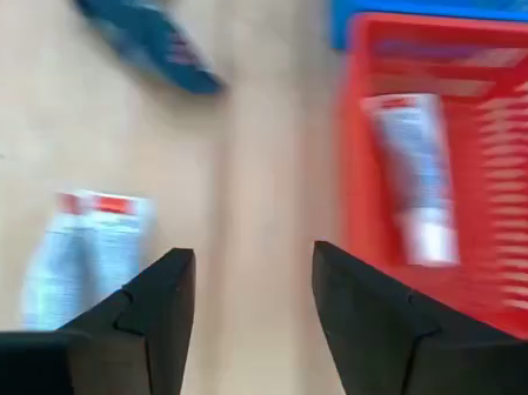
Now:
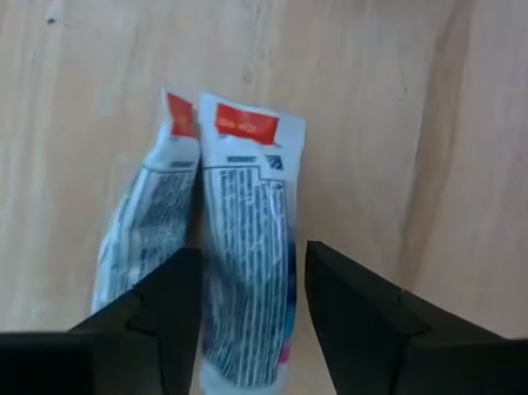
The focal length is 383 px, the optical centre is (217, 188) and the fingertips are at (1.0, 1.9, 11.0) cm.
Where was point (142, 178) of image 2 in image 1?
[51, 237]
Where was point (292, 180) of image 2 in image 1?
[141, 232]
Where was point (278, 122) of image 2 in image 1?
[129, 202]
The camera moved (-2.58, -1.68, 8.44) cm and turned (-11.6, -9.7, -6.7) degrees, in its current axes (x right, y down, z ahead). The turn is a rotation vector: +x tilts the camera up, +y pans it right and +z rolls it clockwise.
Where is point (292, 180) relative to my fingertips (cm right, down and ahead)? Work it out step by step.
Same point in image 1: (141, 232)
Lens distortion: small
With the camera's turn undone = (141, 232) rotated by (11.6, 9.7, 6.7) degrees = (207, 149)
Shift in x = 207 - 292 = -85 px
Pixels from centre = 207 - 217 = -10 px
Depth = (focal length * move right - pixels from centre * move ahead) / shift = (383 * (-2.58) - (-10) * 8.44) / (-85) = (-988.14 - (-84.4)) / (-85) = -903.74 / (-85) = 10.6 cm
Right of the camera = (x - centre x) * depth / focal length = (292 - 217) * 10.6 / 383 = 2.1 cm
Down from the camera = (y - centre y) * depth / focal length = (180 - 188) * 10.6 / 383 = -0.2 cm
From the fingertips = (right, down, depth) - fingertips = (2.1, -0.2, 10.6) - (1.0, 1.9, 11.0) = (1.1, -2.1, -0.4) cm
If I closed now, would that point be between the fingertips? no
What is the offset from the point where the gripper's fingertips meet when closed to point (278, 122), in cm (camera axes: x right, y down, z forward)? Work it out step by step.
Same point in image 1: (129, 202)
Lens distortion: small
With the camera's turn undone = (129, 202) rotated by (11.6, 9.7, 6.7) degrees = (198, 118)
Shift in x = 198 - 278 = -80 px
Pixels from centre = 198 - 217 = -19 px
Depth = (focal length * move right - pixels from centre * move ahead) / shift = (383 * (-2.58) - (-19) * 8.44) / (-80) = (-988.14 - (-160.36)) / (-80) = -827.78 / (-80) = 10.3 cm
Right of the camera = (x - centre x) * depth / focal length = (278 - 217) * 10.3 / 383 = 1.6 cm
Down from the camera = (y - centre y) * depth / focal length = (122 - 188) * 10.3 / 383 = -1.8 cm
From the fingertips = (right, down, depth) - fingertips = (1.6, -1.8, 10.3) - (1.0, 1.9, 11.0) = (0.6, -3.7, -0.7) cm
If I closed now, would that point be between the fingertips? no
